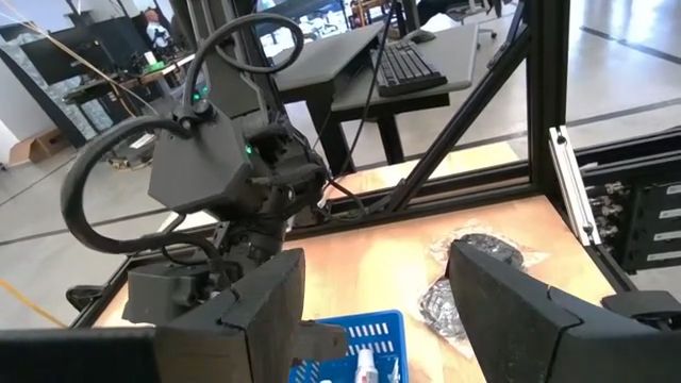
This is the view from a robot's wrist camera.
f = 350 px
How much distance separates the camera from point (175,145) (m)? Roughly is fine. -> 0.21
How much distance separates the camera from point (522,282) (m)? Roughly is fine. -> 0.08
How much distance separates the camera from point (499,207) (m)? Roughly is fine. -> 0.50
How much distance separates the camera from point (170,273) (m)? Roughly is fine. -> 0.21
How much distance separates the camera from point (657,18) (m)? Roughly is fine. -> 3.07
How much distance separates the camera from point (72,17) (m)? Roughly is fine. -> 3.85
